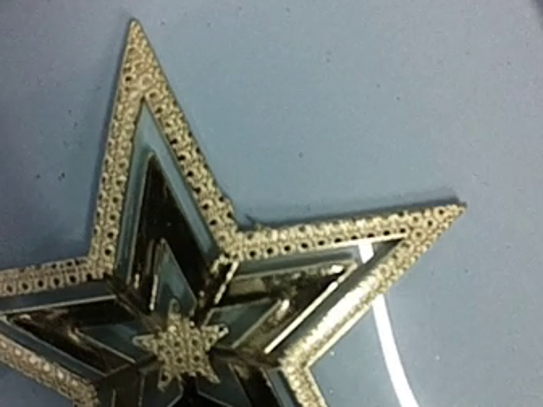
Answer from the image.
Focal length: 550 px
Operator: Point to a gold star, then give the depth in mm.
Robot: (183, 349), 84 millimeters
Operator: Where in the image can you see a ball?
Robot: can't see any ball
